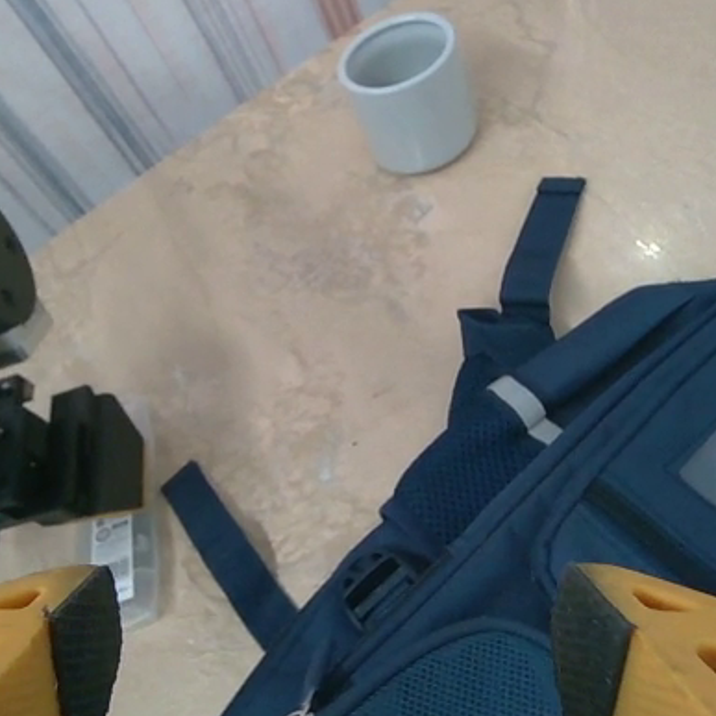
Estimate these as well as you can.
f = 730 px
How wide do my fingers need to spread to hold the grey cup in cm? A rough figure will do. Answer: 7 cm
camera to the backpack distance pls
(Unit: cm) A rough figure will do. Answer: 26 cm
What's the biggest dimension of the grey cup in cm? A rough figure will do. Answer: 10 cm
